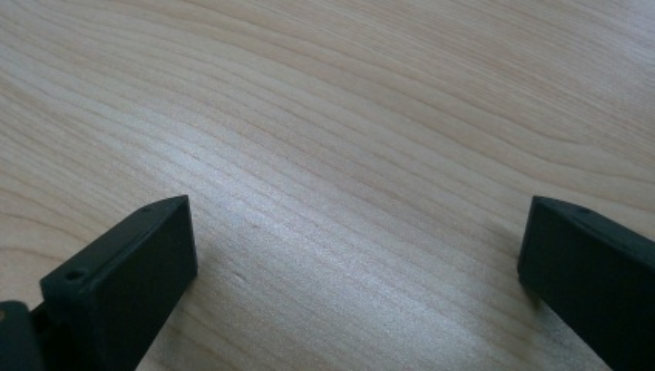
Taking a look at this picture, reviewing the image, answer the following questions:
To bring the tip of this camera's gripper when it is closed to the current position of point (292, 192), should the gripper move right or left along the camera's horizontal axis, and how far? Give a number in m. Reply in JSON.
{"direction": "left", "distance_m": 0.020}

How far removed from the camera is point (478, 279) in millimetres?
94

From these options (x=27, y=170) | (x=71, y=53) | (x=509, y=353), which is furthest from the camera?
(x=71, y=53)

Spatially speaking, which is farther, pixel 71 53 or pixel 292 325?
pixel 71 53

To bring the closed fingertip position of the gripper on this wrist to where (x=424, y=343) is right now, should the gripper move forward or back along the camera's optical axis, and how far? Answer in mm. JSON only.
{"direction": "back", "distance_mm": 25}

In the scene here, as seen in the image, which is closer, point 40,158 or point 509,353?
point 509,353

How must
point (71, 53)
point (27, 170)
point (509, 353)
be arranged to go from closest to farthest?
point (509, 353)
point (27, 170)
point (71, 53)

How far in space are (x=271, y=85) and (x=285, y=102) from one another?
10 millimetres

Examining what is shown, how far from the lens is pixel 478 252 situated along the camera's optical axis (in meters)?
0.098

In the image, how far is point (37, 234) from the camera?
10.1cm

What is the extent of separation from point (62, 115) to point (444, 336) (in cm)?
14.6

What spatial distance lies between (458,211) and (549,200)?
1.09 inches

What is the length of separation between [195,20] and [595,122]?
0.162 meters

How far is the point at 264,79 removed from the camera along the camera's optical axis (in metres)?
0.128

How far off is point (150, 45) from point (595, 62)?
17.9 centimetres

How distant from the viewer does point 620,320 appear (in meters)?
0.061

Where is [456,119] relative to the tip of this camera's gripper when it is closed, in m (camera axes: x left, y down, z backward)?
(-0.037, -0.030, -0.007)

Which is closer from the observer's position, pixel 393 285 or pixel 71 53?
pixel 393 285

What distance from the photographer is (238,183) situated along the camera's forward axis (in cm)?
10.8

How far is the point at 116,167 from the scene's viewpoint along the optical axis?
111mm

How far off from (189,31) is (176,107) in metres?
0.041

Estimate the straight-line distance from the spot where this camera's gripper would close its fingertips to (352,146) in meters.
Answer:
0.020

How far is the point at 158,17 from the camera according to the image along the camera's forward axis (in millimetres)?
145

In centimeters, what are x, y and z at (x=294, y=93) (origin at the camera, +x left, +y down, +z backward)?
(1.2, -3.4, -12.5)

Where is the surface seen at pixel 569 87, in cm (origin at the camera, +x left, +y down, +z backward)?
(-9.2, -3.7, -12.6)

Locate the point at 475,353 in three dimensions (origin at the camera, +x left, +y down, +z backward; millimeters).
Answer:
(-38, 43, -86)

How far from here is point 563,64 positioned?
0.131 m
